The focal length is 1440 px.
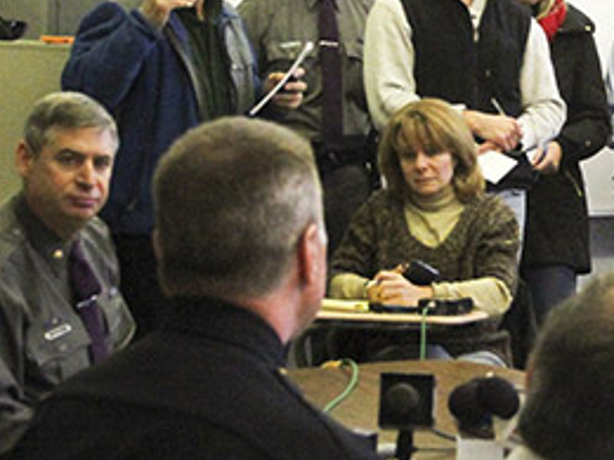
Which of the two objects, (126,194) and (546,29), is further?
(546,29)

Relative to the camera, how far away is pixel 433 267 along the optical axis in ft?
12.0

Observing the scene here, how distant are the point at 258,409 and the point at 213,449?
7cm

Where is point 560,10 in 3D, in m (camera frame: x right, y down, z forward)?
(0.85, -0.73, 4.74)

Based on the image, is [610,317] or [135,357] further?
[135,357]

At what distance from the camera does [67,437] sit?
5.03ft

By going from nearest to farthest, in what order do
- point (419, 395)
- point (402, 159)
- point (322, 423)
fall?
point (322, 423), point (419, 395), point (402, 159)

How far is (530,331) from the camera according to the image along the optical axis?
13.2ft

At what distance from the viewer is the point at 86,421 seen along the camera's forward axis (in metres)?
1.52

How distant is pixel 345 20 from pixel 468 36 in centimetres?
38

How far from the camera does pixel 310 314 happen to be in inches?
69.4

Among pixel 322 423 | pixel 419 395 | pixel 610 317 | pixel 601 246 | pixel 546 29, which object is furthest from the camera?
pixel 601 246

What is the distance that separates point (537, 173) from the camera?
4228 millimetres

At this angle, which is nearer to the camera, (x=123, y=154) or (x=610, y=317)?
(x=610, y=317)

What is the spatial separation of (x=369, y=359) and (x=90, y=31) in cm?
113

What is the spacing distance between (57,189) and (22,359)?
13.4 inches

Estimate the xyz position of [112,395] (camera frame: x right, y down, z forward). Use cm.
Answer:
(-20, 17, 152)

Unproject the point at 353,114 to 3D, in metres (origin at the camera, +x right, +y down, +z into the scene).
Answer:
(0.14, -0.34, 4.25)

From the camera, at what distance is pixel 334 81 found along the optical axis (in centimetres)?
421

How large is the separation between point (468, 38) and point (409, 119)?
0.59m

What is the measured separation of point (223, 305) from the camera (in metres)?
1.63

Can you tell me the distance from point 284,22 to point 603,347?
10.1 ft

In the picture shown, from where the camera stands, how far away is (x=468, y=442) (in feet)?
6.67
